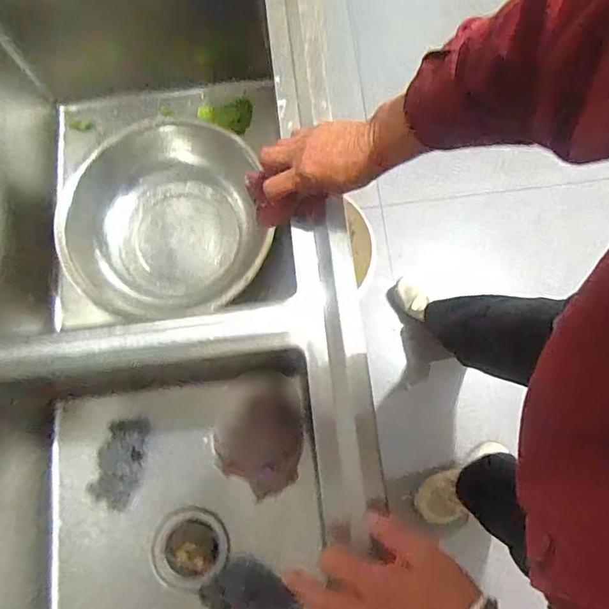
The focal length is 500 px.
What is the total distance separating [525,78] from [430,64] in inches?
3.77

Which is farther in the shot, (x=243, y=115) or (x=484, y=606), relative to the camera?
(x=243, y=115)

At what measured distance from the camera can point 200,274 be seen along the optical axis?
831 mm

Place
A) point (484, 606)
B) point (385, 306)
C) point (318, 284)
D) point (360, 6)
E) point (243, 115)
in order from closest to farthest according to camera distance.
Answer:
point (484, 606) → point (318, 284) → point (243, 115) → point (385, 306) → point (360, 6)

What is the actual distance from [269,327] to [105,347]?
0.179 metres

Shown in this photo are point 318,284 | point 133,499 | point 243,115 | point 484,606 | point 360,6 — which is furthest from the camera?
point 360,6

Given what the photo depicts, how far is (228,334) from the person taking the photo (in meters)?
0.557

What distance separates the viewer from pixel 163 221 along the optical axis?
2.786ft

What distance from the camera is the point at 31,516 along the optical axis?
75.5 cm

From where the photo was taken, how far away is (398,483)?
119.9 cm

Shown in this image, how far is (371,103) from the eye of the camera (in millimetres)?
1889

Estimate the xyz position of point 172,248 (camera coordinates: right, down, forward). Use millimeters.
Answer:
(-224, -95, 839)

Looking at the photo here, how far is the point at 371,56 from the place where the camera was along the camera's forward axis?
1.819 metres

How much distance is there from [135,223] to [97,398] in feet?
0.959

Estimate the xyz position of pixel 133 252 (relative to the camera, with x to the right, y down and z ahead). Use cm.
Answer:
(-28.3, -8.6, 82.2)

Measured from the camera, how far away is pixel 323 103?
0.605 meters

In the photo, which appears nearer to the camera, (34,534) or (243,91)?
(34,534)

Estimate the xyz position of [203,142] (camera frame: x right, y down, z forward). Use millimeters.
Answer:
(-163, -260, 798)

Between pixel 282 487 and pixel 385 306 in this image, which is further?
pixel 385 306

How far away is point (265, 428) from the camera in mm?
765

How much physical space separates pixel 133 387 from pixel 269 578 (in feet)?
1.129

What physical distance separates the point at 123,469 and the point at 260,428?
0.679 ft

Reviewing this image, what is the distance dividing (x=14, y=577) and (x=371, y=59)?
1829mm
